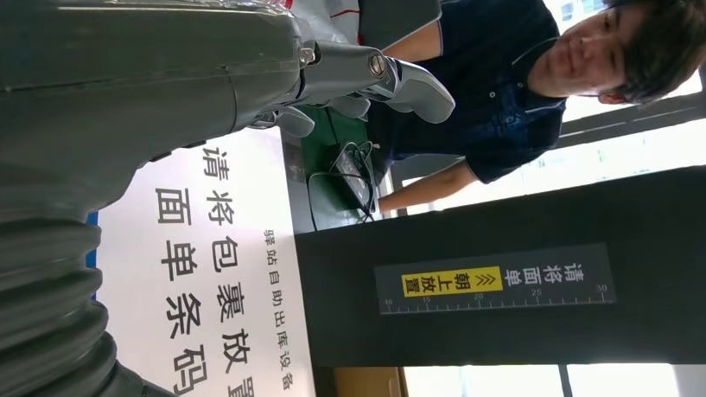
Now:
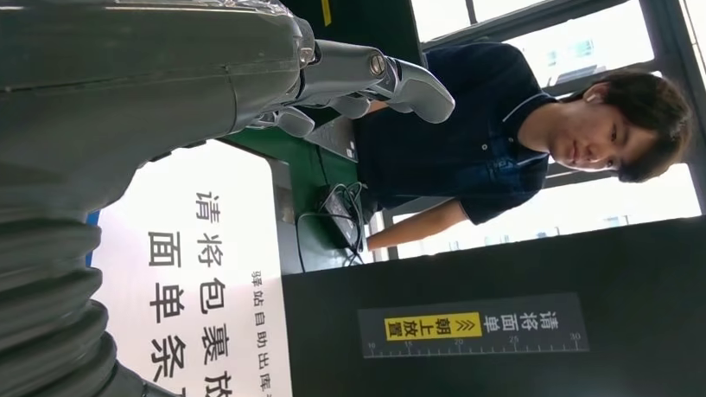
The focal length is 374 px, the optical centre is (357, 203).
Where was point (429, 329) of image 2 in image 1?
[448, 285]
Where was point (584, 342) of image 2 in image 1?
[611, 293]
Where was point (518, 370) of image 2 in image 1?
[541, 323]
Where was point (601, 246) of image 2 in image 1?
[633, 193]
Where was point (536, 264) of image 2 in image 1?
[561, 215]
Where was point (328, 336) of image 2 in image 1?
[344, 293]
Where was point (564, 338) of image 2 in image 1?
[590, 290]
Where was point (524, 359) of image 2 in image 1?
[547, 312]
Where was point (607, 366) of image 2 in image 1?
[634, 317]
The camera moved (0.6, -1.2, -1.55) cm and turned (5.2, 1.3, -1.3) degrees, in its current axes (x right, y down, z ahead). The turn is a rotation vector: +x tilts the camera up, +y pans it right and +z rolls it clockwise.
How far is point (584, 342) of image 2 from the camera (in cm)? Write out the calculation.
Match in image 1: (611, 293)
Lens distortion: small
With the camera's turn undone = (611, 293) rotated by (-5.2, -1.3, 1.3) degrees = (603, 334)
Disparity in x = 603 − 584 = 19 px
Pixels from centre = 603 − 357 = 246 px
Depth = (focal length × move right − pixels from centre × move ahead) / disparity = (374 × 0.6 − 246 × (-1.55)) / 19 = (224.4 − (-381.3)) / 19 = 605.7 / 19 = 31.9 cm
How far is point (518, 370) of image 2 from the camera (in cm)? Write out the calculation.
Match in image 1: (541, 323)
Lens distortion: small
With the camera's turn undone = (541, 323) rotated by (-5.2, -1.3, 1.3) degrees = (533, 364)
Disparity in x = 533 − 518 = 15 px
Pixels from centre = 533 − 357 = 176 px
Depth = (focal length × move right − pixels from centre × move ahead) / disparity = (374 × 0.6 − 176 × (-1.55)) / 15 = (224.4 − (-272.8)) / 15 = 497.2 / 15 = 33.1 cm
